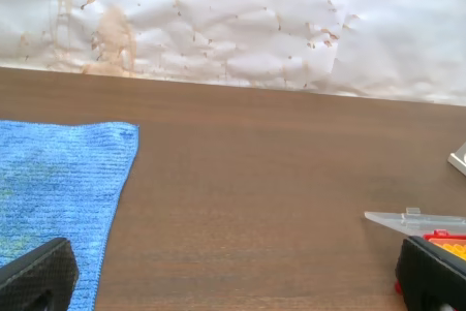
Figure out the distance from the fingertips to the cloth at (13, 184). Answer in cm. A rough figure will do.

It measures 32 cm.

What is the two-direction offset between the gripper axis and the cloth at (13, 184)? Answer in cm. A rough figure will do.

Shift 23 cm to the left and 12 cm down.

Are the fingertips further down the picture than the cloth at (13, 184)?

Yes.

